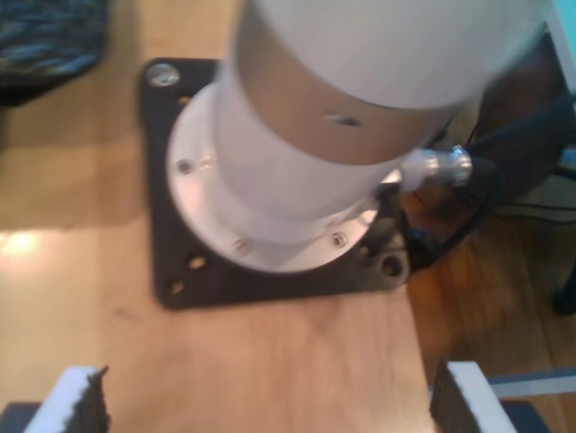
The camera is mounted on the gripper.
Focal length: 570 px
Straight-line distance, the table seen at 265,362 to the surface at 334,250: 6.8 centimetres.
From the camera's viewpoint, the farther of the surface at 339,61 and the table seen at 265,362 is the table seen at 265,362.
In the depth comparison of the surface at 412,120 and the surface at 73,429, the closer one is the surface at 73,429.
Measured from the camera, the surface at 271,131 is 18.5 centimetres away.
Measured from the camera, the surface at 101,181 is 30.6 centimetres away.
